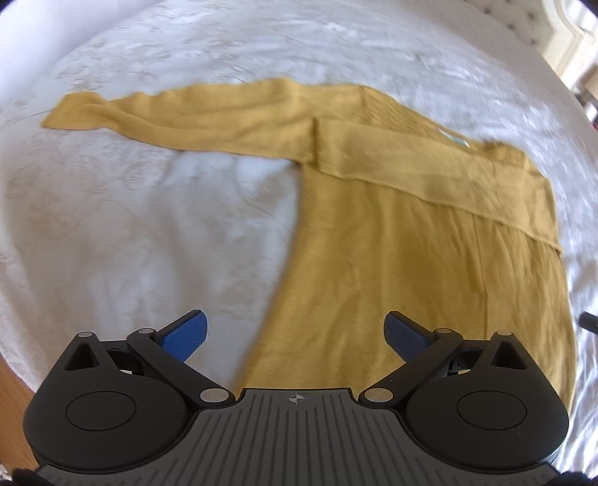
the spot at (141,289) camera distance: 19.7 centimeters
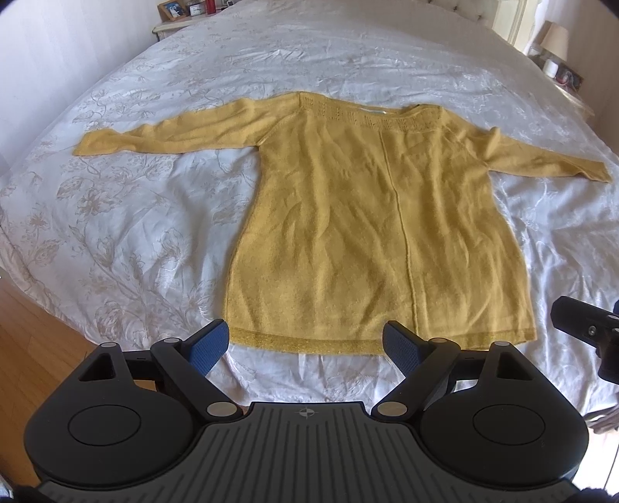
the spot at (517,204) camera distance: 38.7 centimeters
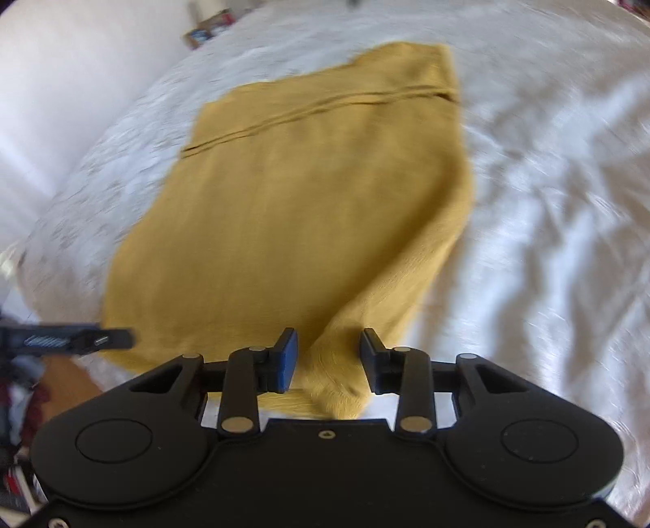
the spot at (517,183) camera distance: 18.4 centimeters
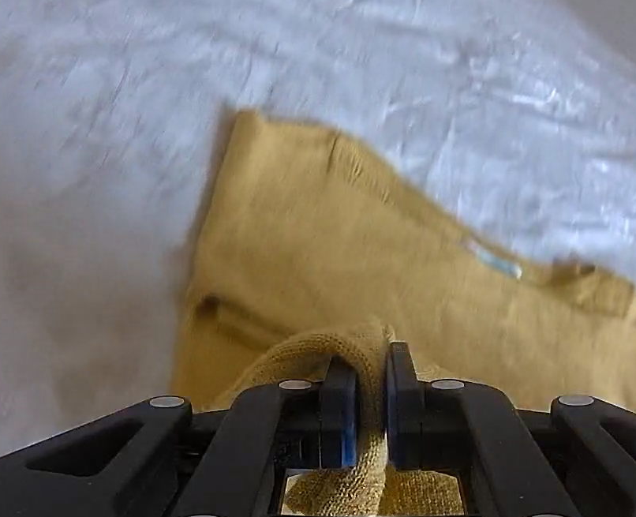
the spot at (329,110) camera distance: 41.9 centimeters
